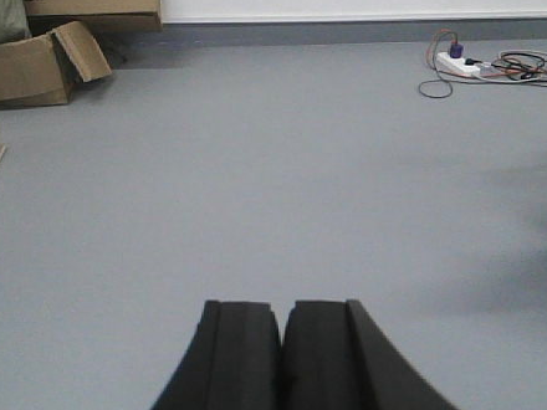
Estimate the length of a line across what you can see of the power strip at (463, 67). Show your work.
Real size ≈ 19.5 cm
Edge pixels: (435, 59), (479, 72)
Apparent size = √((479 - 435)² + (72 - 59)²) = 46 px
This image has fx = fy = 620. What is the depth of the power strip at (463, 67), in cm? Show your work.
Depth = focal length × real size / apparent size = 620 × 19.5 / 46 = 262.8 cm
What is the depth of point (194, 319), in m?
1.371
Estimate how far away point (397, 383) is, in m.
0.099
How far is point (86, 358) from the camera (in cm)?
127.2
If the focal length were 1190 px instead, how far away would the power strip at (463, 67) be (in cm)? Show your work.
Depth = focal length × real size / apparent size = 1190 × 19.5 / 46 = 504.5 cm
